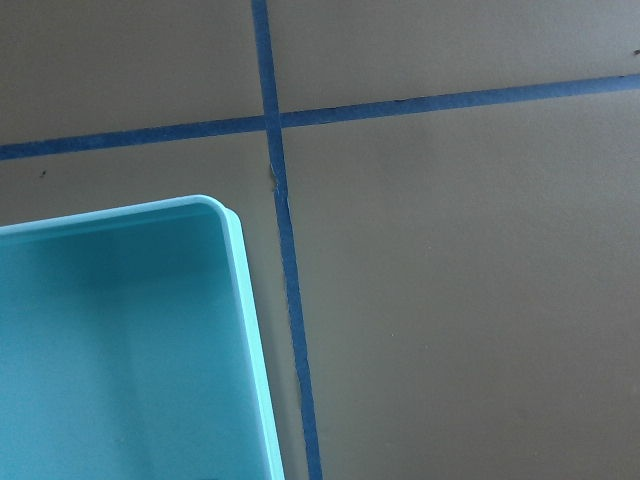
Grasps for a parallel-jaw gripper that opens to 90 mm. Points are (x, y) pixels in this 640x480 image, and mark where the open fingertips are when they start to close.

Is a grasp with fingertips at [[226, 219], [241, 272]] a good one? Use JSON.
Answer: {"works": false, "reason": "too_narrow"}

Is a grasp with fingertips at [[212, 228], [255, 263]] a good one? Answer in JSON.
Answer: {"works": false, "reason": "slips"}

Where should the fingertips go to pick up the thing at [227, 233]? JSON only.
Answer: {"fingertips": [[208, 249], [257, 229]]}

